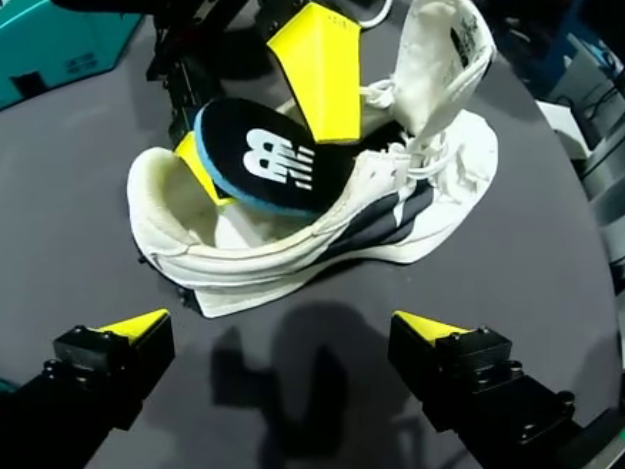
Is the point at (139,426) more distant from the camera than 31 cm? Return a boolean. false
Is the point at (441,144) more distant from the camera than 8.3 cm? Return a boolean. true
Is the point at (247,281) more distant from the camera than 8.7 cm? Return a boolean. true
